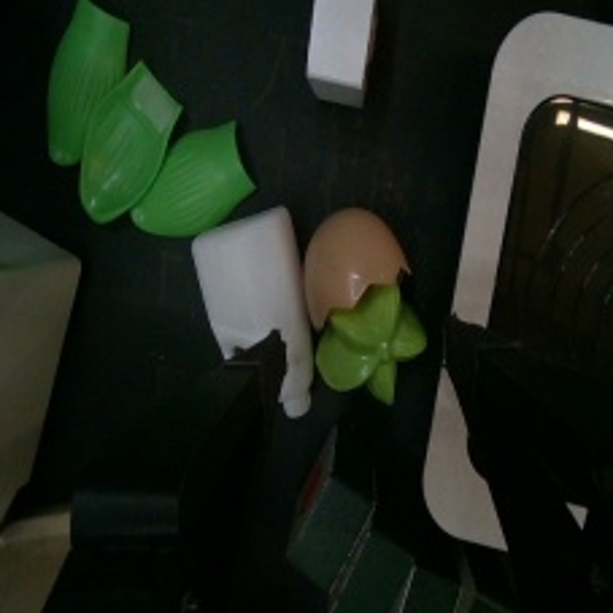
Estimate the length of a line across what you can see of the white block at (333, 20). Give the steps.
True span ≈ 2.1 cm
Edges: (311, 18), (373, 25)
Span in pixels = √((373 - 311)² + (25 - 18)²) = 62 px
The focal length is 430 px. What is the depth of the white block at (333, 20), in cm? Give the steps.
Depth = focal length × true span / span in pixels = 430 × 2.1 / 62 = 14.6 cm
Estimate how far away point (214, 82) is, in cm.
18.3
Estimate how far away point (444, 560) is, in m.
0.175
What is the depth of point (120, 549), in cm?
7.0
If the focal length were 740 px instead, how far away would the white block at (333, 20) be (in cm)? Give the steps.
Depth = focal length × true span / span in pixels = 740 × 2.1 / 62 = 25.1 cm
